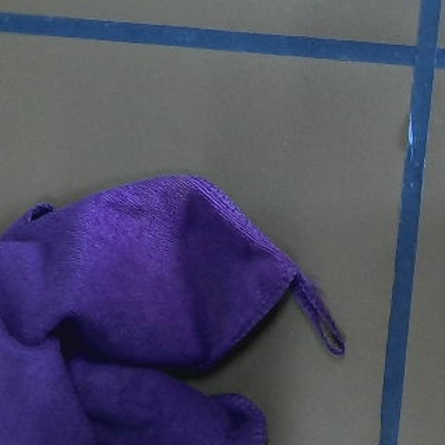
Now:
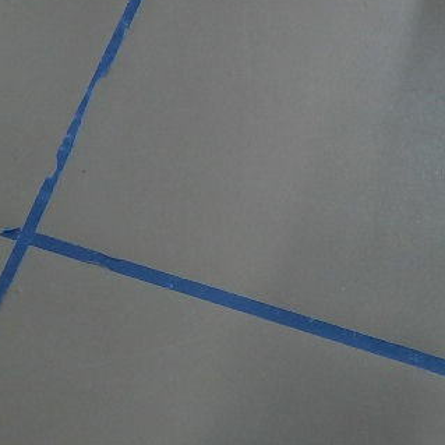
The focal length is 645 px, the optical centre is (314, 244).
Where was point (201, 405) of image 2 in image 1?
out of view
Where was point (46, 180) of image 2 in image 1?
out of view
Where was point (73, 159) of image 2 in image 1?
out of view
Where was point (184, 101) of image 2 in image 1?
out of view
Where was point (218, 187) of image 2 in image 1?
out of view
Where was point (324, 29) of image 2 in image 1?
out of view
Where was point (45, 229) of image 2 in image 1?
out of view
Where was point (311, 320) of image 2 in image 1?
[47, 16]
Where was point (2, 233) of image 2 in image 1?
out of view
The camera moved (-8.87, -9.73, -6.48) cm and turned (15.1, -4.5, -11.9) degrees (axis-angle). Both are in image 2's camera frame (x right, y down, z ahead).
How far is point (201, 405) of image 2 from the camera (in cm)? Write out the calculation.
In image 1: out of view, so can't triangulate
Estimated depth ≈ 41.1 cm
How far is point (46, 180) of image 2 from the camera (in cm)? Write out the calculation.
In image 1: out of view, so can't triangulate
Estimated depth ≈ 46.2 cm
